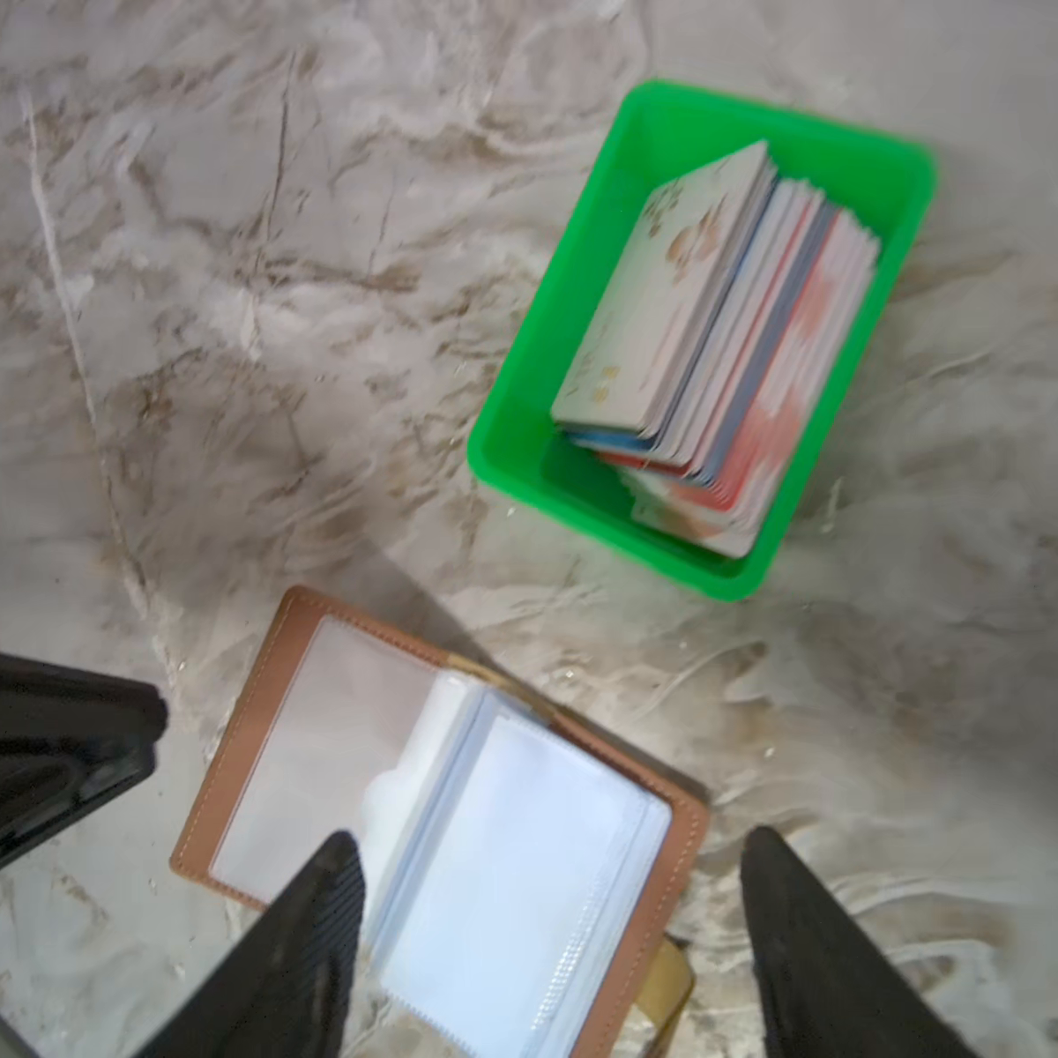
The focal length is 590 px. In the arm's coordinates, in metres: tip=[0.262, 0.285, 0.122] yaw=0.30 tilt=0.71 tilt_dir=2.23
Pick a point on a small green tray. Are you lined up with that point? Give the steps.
Small green tray: pixel (681, 126)
Going straight down, the gripper lands at: (642, 747)
Error right in the image ≈ 0.025 m
Error up in the image ≈ 0.186 m
Image right, in the arm's axes = (cos(yaw), sin(yaw)) = (cos(0.30), sin(0.30)) = (0.955, 0.296)
Image up, in the arm's axes = (-sin(yaw), cos(yaw)) = (-0.296, 0.955)
Move = error right × image right + error up × image up = 0.025 × (0.955, 0.296) + 0.186 × (-0.296, 0.955) = (-0.031, 0.185) m
New position = tip + move = (0.262, 0.285) + (-0.031, 0.185) = (0.231, 0.470) m
Distance to move = √((-0.031)² + 0.185²) = 0.188 m
Lined up (within 0.02 m)? 0.188 ≥ 0.02, so no
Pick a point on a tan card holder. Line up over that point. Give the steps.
Tan card holder: pixel (339, 685)
Going straight down, the gripper lands at: (642, 747)
Error right in the image ≈ -0.102 m
Error up in the image ≈ 0.020 m
Image right, in the arm's axes = (cos(yaw), sin(yaw)) = (cos(0.30), sin(0.30)) = (0.955, 0.296)
Image up, in the arm's axes = (-sin(yaw), cos(yaw)) = (-0.296, 0.955)
Move = error right × image right + error up × image up = -0.102 × (0.955, 0.296) + 0.020 × (-0.296, 0.955) = (-0.103, -0.011) m
New position = tip + move = (0.262, 0.285) + (-0.103, -0.011) = (0.159, 0.274) m
Distance to move = √((-0.103)² + (-0.011)²) = 0.104 m
Lined up already (within 0.02 m)? 0.104 ≥ 0.02, so no
